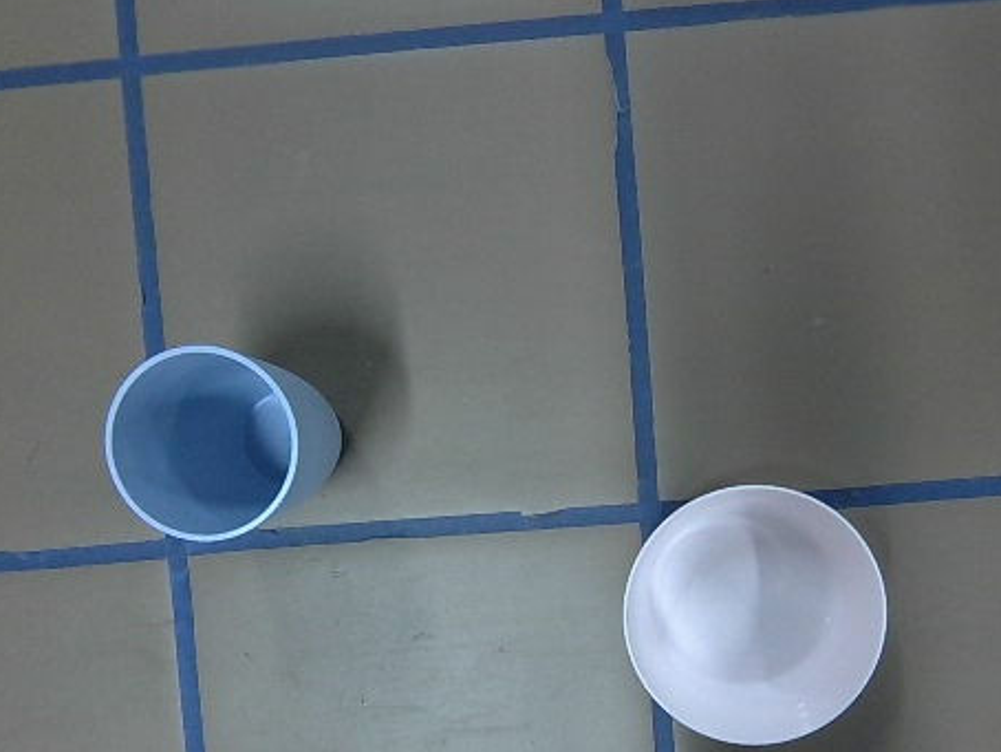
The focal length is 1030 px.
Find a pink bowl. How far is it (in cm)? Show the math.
Location: (757, 616)
Opposite edges: (622, 616), (887, 616)
Size in the image = 887 − 622 = 265 px
Real size ≈ 12.2 cm
Distance from the camera = focal length × real size ÷ size in the image = 1030 × 12.2 ÷ 265 = 47.4 cm
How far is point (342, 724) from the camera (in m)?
0.530
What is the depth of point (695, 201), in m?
0.495
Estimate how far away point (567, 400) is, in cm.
50.9
